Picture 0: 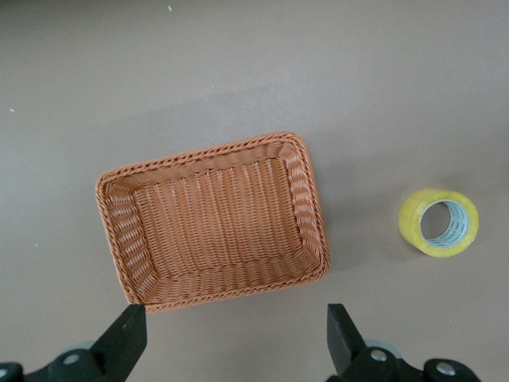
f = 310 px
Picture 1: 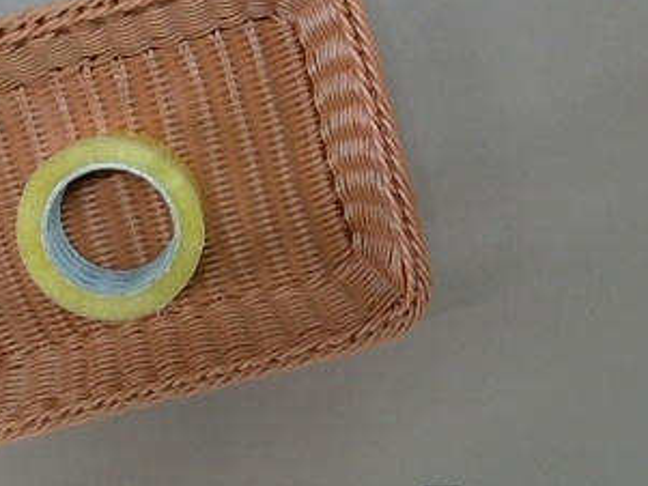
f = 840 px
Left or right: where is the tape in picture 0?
right
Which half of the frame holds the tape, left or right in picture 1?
left
